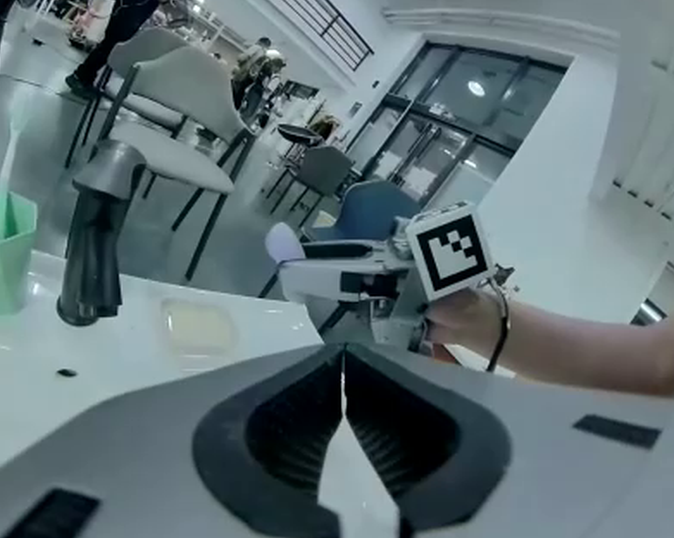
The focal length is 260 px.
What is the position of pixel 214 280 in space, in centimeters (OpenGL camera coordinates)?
(-55.1, -6.3, -113.0)

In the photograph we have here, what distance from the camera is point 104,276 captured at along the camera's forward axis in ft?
0.43

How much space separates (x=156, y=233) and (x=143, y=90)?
0.62 meters

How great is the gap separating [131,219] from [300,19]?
17.750ft

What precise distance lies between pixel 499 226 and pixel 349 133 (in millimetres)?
3668

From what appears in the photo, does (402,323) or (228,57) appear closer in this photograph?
(402,323)

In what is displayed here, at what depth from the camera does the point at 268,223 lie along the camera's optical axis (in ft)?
6.69

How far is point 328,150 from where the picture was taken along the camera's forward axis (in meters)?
1.95

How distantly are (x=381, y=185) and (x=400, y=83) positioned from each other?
5043 millimetres

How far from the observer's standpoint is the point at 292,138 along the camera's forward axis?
2.22 metres

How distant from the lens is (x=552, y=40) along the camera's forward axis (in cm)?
239.1

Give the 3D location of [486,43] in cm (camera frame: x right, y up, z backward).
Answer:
(283.8, 404.2, -324.4)

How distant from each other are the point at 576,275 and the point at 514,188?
1329mm

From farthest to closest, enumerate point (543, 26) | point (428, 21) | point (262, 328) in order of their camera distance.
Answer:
point (428, 21) → point (543, 26) → point (262, 328)

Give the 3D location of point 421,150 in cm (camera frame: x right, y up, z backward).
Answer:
(154.3, 209.8, -421.2)

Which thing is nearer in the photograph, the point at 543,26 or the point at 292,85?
the point at 543,26

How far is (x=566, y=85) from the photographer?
7.769ft

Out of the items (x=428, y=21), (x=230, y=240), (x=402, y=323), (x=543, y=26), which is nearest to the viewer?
(x=402, y=323)

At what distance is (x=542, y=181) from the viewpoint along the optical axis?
2656mm

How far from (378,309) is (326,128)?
18.921 feet

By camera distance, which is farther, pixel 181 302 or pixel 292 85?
pixel 292 85

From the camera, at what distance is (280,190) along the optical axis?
269.1cm

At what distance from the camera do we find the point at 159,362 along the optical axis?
241 mm
